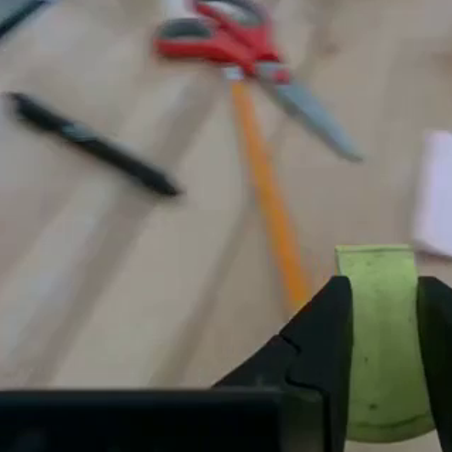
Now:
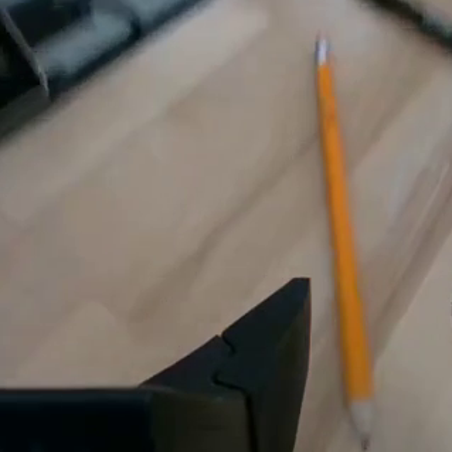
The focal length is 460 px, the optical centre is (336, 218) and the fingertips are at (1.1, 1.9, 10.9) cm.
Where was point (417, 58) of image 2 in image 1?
[68, 173]
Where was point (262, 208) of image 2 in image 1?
out of view
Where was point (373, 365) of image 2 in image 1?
out of view
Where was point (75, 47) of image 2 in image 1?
out of view
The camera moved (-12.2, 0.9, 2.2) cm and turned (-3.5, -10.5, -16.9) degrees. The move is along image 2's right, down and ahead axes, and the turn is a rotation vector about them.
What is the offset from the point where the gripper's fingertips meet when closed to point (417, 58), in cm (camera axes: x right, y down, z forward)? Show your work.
In image 1: (68, 173)
Lens distortion: small
Without the rotation = (68, 173) rotated by (3.5, 10.5, 16.9) degrees = (194, 90)
Shift in x = 194 - 417 = -223 px
Pixels from centre = 194 - 336 = -142 px
Depth = (focal length * move right - pixels from centre * move ahead) / shift = (460 * (-12.2) - (-142) * 2.2) / (-223) = (-5612 - (-312.4)) / (-223) = -5299.6 / (-223) = 23.8 cm
Right of the camera = (x - centre x) * depth / focal length = (417 - 336) * 23.8 / 460 = 4.2 cm
Down from the camera = (y - centre y) * depth / focal length = (58 - 218) * 23.8 / 460 = -8.3 cm
Offset = (right, down, depth) - fingertips = (4.2, -8.3, 23.8) - (1.1, 1.9, 10.9) = (3.1, -10.2, 12.9) cm
If I closed now, would that point be between the fingertips? no
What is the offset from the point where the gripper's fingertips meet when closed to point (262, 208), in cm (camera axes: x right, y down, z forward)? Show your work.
In image 1: out of view, so can't triangulate
Estimated depth ≈ 17.7 cm
Right of the camera = (x - centre x) * depth / focal length = (262 - 336) * 17.7 / 460 = -2.8 cm
Down from the camera = (y - centre y) * depth / focal length = (208 - 218) * 17.7 / 460 = -0.4 cm
Offset = (right, down, depth) - fingertips = (-2.8, -0.4, 17.7) - (1.1, 1.9, 10.9) = (-3.9, -2.3, 6.8) cm
If I closed now, would that point be between the fingertips? no
